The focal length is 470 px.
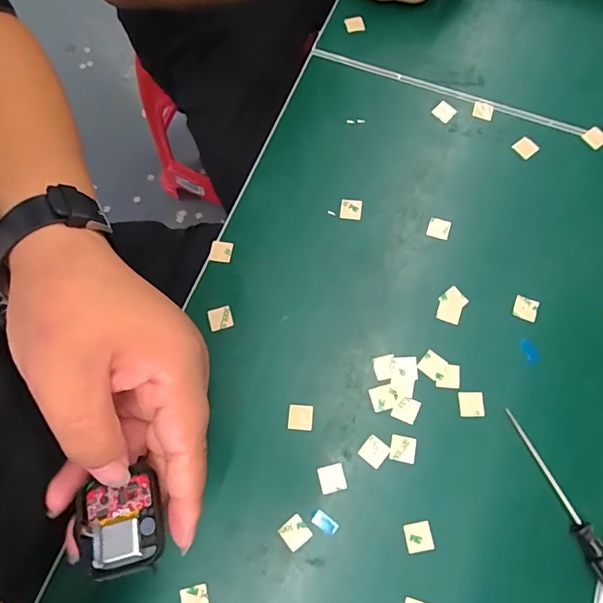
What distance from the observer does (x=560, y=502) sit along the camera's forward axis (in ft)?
0.934

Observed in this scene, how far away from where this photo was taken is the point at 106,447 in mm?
198

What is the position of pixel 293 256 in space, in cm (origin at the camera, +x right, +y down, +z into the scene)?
(-0.6, -3.3, 34.4)

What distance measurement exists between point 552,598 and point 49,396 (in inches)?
11.20

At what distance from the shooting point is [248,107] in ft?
2.126

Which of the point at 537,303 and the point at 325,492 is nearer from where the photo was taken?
the point at 325,492

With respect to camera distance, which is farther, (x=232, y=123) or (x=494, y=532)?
(x=232, y=123)

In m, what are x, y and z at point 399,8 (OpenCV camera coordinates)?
(0.086, -0.258, 0.415)

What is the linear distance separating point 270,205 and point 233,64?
355 millimetres

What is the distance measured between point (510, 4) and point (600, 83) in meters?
0.115

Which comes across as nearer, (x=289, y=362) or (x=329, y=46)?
(x=289, y=362)

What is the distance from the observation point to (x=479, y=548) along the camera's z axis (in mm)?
279

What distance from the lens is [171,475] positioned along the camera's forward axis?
0.208 metres

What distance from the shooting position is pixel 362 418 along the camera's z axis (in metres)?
0.305

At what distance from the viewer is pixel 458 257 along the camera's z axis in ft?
1.113

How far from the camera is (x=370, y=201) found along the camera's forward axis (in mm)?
355

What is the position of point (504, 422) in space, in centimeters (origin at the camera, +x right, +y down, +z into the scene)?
(13.0, 7.8, 30.1)

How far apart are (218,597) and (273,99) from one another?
0.568 m

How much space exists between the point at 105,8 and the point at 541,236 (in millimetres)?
2110

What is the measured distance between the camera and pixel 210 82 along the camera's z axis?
0.642m

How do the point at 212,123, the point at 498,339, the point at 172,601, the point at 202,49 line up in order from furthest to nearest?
1. the point at 212,123
2. the point at 202,49
3. the point at 498,339
4. the point at 172,601

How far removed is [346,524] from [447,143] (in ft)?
0.936

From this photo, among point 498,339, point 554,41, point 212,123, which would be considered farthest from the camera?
point 212,123
